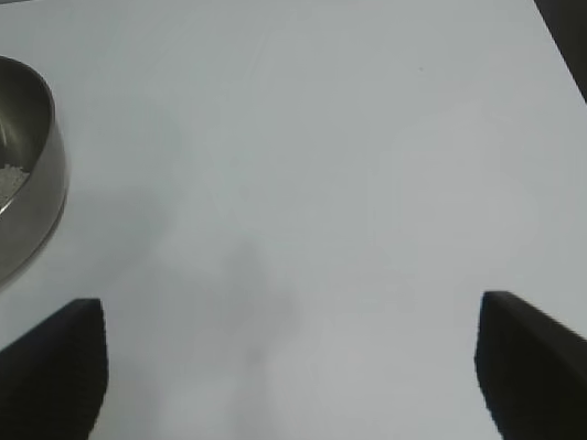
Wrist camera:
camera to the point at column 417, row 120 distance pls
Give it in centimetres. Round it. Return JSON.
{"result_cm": 46}
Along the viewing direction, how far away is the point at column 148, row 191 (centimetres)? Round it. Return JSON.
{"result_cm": 45}
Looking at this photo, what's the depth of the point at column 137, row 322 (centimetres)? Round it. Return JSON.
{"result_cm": 38}
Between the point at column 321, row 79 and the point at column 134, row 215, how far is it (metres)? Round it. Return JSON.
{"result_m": 0.20}
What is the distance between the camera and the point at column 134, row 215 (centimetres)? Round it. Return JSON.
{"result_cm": 44}
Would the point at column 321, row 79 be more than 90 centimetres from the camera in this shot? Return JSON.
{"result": false}
